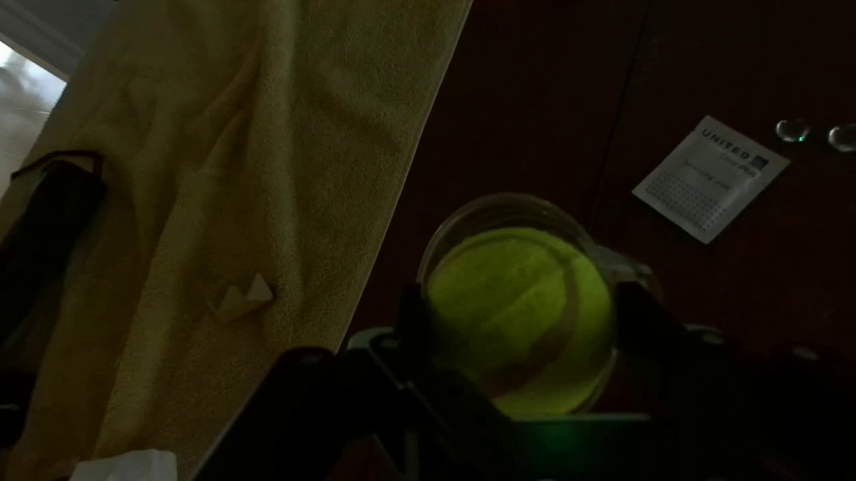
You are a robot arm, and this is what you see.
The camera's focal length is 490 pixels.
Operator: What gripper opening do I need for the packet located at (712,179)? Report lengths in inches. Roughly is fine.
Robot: 3 in
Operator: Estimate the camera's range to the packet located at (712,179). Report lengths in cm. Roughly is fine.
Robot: 34 cm
